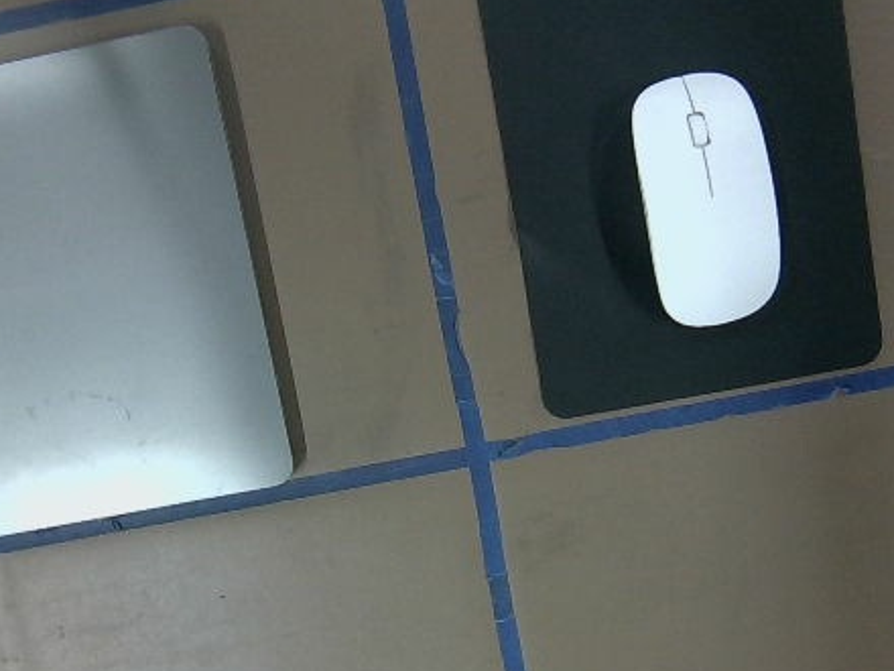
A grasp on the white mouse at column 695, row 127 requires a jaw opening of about 0.058 m.
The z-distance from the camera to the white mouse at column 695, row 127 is 0.418 m.
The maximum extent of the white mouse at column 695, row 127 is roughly 0.110 m.
